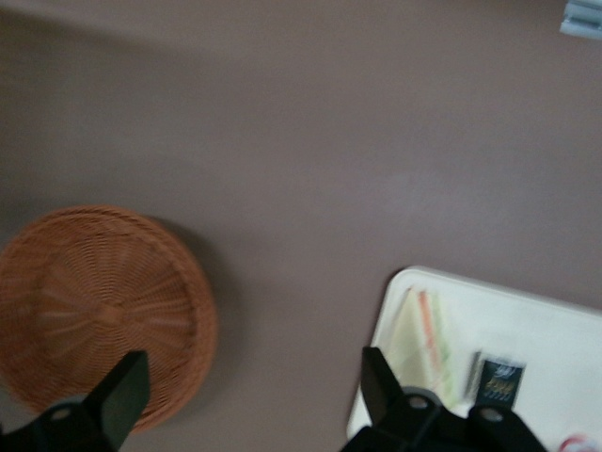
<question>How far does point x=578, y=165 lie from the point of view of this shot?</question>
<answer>48.3 centimetres.</answer>
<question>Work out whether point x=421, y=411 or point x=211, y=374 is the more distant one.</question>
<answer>Point x=211, y=374.</answer>
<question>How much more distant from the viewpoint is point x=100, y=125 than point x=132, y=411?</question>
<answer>35.6 centimetres.</answer>
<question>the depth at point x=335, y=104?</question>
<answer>48.1 centimetres.</answer>
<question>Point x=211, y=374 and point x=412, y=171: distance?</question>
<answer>39.1 centimetres.</answer>
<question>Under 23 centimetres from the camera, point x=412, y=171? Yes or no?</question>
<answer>No.</answer>
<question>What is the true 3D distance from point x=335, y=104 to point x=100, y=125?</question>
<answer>31.5 centimetres.</answer>
